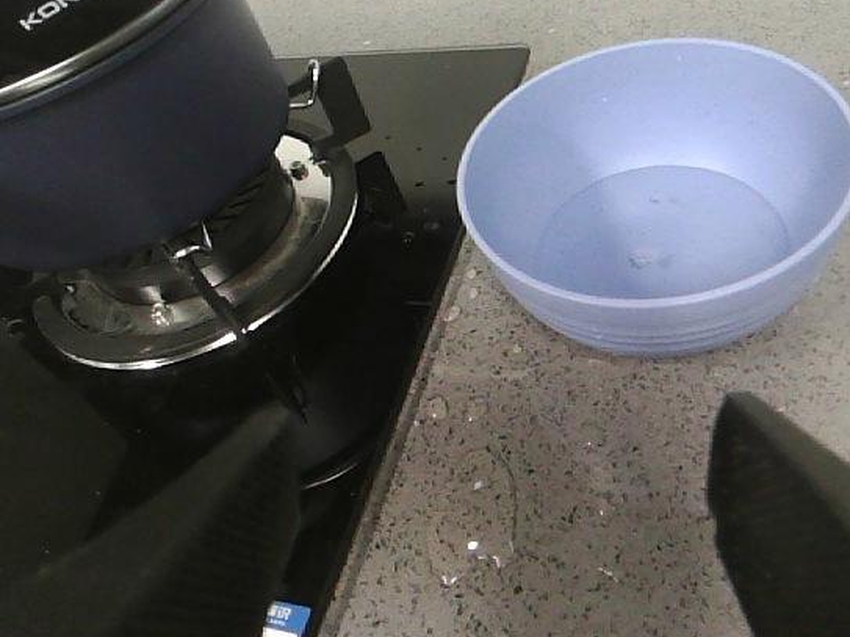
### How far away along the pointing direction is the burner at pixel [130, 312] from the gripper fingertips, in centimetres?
24.1 cm.

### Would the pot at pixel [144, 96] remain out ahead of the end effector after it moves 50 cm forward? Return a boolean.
False

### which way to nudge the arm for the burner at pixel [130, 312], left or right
Left.

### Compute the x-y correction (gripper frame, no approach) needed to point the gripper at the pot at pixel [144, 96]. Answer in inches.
5.1 in left, 0.9 in up.

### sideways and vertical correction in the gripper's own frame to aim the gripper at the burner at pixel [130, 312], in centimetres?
17.8 cm left, 8.9 cm down.

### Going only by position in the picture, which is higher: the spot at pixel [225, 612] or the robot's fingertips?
The robot's fingertips.

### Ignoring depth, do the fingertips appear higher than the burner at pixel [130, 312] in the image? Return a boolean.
False.

